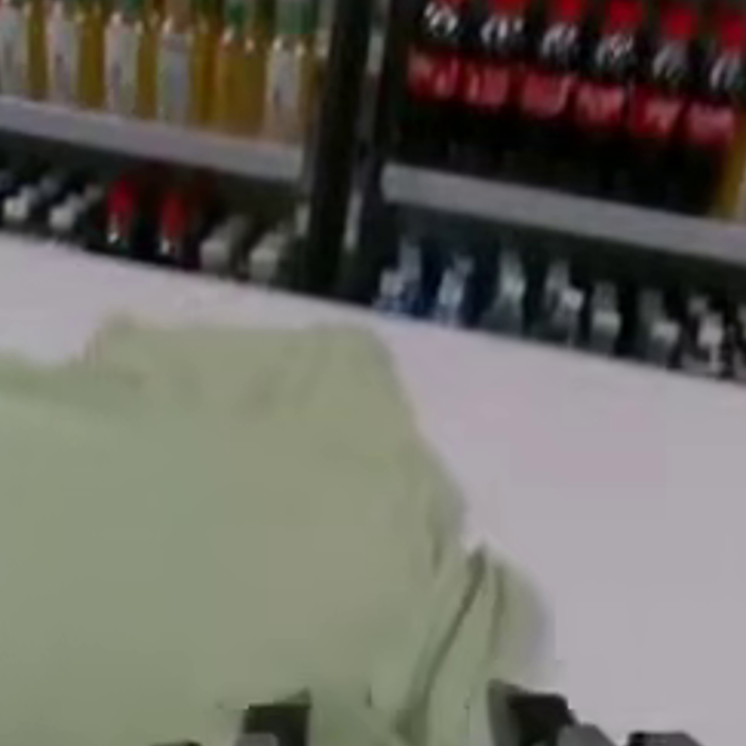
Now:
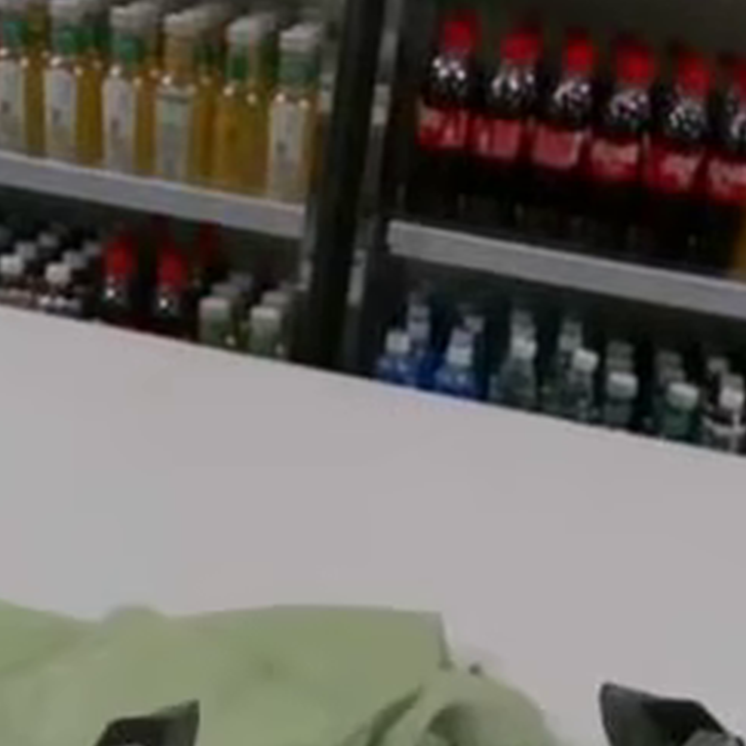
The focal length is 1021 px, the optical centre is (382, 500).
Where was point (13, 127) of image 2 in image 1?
[16, 73]
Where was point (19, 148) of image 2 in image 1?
[22, 94]
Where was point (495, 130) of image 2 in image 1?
[485, 76]
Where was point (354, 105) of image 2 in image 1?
[349, 52]
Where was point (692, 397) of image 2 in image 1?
[673, 335]
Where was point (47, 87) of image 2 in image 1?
[50, 33]
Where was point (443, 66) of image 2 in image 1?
[435, 12]
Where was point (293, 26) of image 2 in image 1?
out of view
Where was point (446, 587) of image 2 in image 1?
[454, 487]
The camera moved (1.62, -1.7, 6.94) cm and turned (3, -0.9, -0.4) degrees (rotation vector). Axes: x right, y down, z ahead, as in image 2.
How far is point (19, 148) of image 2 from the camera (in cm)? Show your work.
Match in image 1: (22, 94)
Lens distortion: small
With the camera's turn undone = (22, 94) rotated by (-3, 0.9, 0.4) degrees = (49, 154)
Disparity in x = 49 - 19 = 30 px
Pixels from centre = 49 - 382 = -333 px
Depth = (focal length · move right - pixels from centre · move ahead) / disparity = (1021 · 1.62 - (-333) · 6.94) / 30 = (1654.02 - (-2311.02)) / 30 = 3965.04 / 30 = 132.2 cm
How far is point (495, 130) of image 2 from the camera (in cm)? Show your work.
Match in image 1: (485, 76)
Lens distortion: small
With the camera's turn undone = (485, 76) rotated by (-3, 0.9, 0.4) degrees = (502, 138)
Disparity in y = 138 - 130 = 8 px, too small to triangulate
Depth by eye ≈ 125.0 cm
